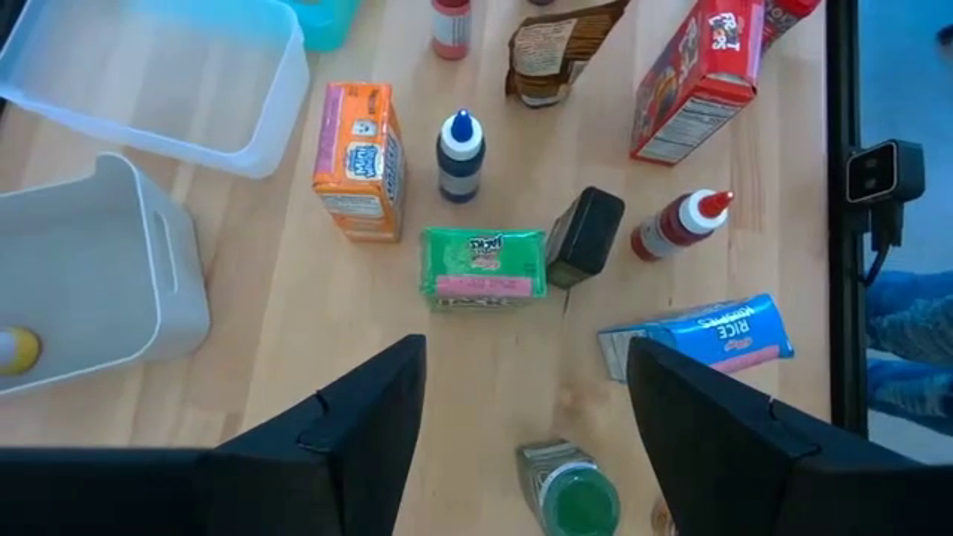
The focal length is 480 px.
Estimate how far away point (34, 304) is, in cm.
36.5
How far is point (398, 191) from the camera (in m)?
0.362
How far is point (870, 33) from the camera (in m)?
1.453
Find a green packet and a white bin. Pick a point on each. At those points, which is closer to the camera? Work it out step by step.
Green packet: at (481, 262), depth ~ 27.2 cm
White bin: at (100, 267), depth ~ 37.4 cm
Comparison: 27.2 < 37.4
Answer: green packet
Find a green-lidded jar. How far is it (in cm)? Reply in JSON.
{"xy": [568, 489], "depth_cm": 27.0}
